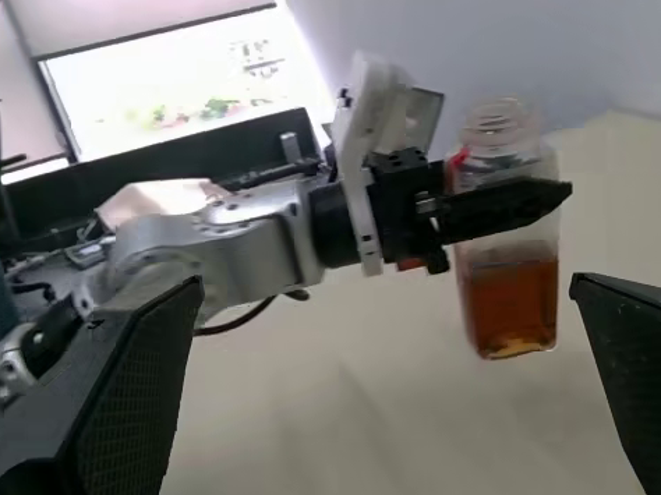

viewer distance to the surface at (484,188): 10.7 in
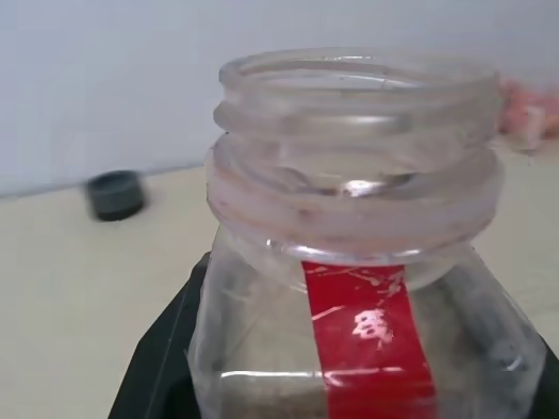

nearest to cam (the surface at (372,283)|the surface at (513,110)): The surface at (372,283)
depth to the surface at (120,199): 17.5 in
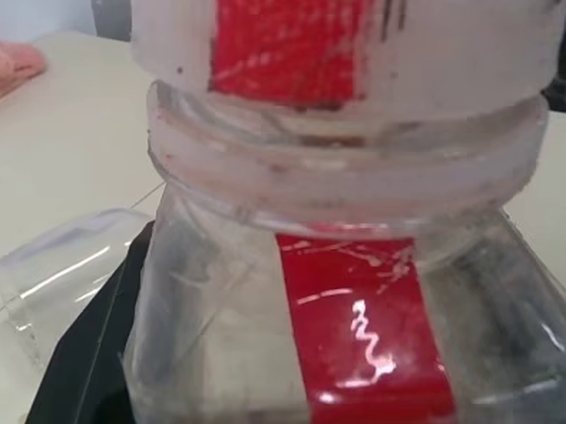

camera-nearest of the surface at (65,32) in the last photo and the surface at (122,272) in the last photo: The surface at (122,272) in the last photo
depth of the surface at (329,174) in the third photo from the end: 11.6 in
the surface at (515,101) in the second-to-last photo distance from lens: 21.8 in
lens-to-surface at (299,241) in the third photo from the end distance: 11.3 in
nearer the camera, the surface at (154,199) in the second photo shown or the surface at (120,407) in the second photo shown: The surface at (120,407) in the second photo shown
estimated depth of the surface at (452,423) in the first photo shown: 14.4 in
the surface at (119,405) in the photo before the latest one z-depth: 2.4 in
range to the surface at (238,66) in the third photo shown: 2.4 in
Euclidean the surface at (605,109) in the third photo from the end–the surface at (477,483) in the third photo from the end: 26.6 in
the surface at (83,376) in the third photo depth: 2.5 in
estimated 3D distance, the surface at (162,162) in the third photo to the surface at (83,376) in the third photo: 1.0 in
